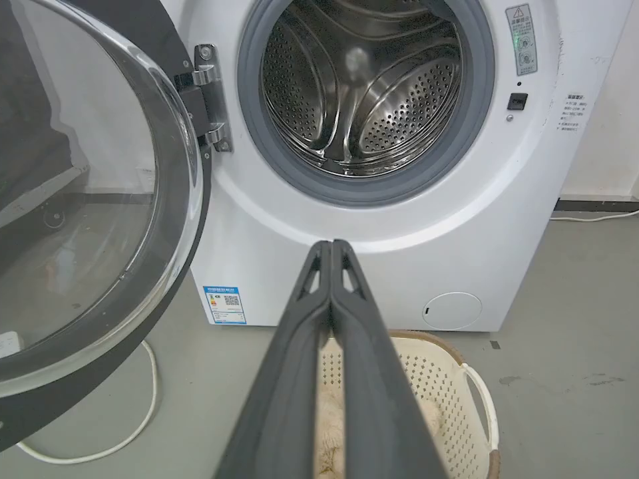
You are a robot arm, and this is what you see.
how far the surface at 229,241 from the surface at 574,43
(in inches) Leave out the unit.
21.8
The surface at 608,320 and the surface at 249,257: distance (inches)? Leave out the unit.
31.9
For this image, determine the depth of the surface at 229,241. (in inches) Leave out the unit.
22.2
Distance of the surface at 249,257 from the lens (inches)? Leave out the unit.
22.9
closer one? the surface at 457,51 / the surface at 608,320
surface at 457,51
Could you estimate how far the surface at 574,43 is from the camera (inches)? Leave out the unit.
13.6
